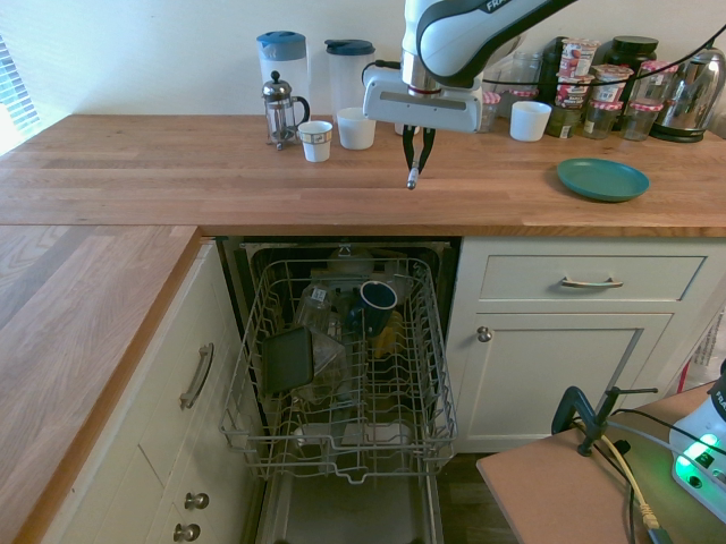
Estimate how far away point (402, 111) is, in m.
0.749
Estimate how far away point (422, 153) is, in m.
0.803
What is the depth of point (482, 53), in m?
0.523
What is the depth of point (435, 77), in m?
0.572
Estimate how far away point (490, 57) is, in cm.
52.9
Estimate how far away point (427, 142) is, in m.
0.785
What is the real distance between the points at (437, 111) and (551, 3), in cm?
28.1
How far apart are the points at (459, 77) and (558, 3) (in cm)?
12.8
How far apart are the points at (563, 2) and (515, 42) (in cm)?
13.2
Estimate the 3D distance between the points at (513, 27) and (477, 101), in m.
0.209
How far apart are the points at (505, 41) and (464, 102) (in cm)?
20.9
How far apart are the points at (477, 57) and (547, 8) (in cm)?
8.6
